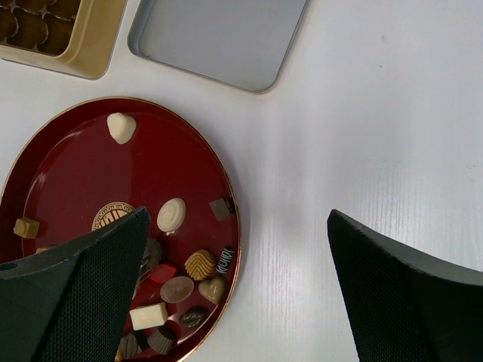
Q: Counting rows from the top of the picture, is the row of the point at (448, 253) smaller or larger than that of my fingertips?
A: Larger.
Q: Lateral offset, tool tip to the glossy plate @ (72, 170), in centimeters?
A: Left by 20.4cm.
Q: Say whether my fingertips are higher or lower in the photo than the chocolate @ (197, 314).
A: Higher.
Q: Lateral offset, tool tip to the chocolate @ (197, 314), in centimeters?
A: Left by 4.3cm.
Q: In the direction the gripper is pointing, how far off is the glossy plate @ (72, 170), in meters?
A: Around 0.155m.
